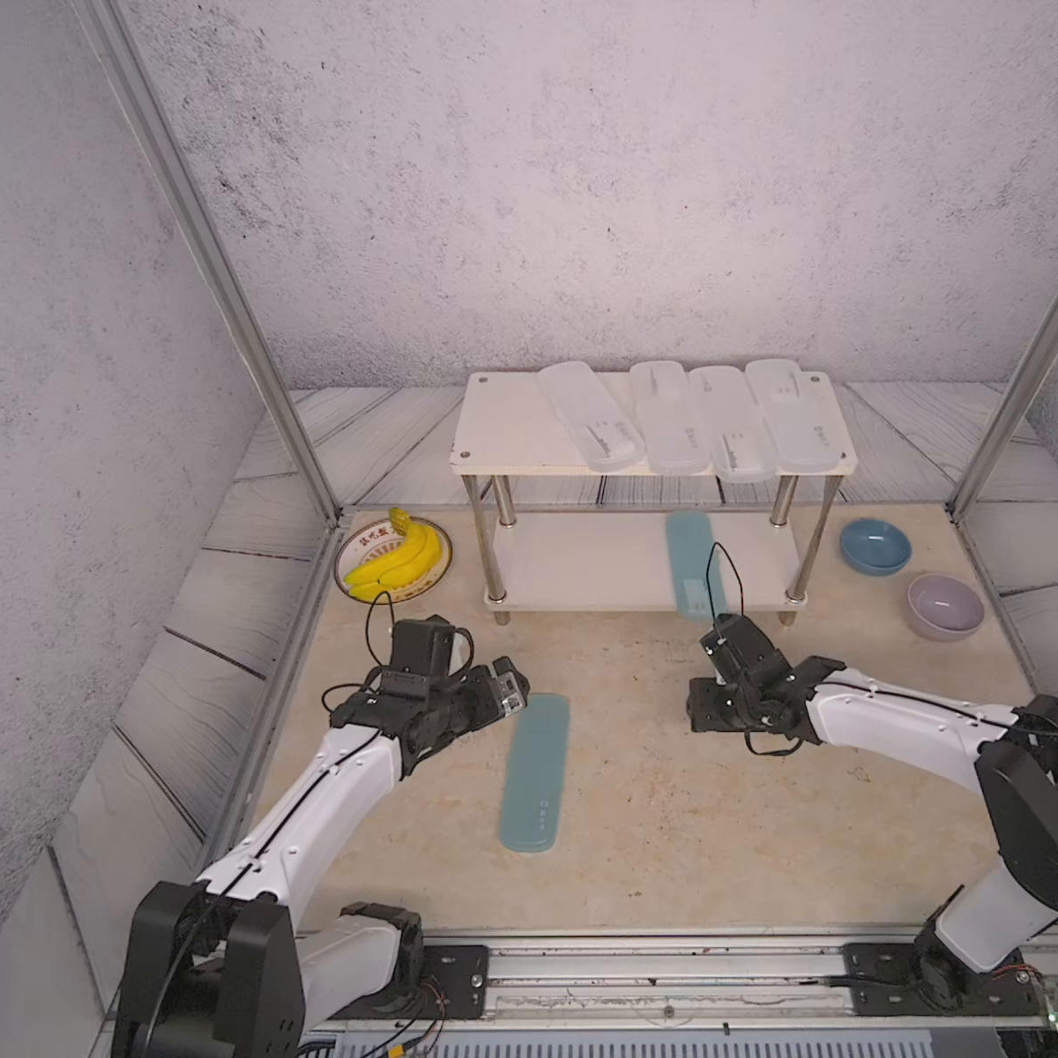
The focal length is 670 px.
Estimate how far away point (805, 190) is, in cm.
86.3
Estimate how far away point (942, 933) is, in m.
0.637
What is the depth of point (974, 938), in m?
0.606
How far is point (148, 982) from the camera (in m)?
0.404
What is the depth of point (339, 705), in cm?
62.6
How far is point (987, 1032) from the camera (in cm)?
71.7
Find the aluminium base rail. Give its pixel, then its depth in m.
(551, 984), 0.759 m
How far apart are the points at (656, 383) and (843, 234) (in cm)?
32.8
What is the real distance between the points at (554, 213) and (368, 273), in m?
0.278
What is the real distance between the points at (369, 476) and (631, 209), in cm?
66.1
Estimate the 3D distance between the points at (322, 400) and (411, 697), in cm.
65.3
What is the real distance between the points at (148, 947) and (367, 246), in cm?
83.5
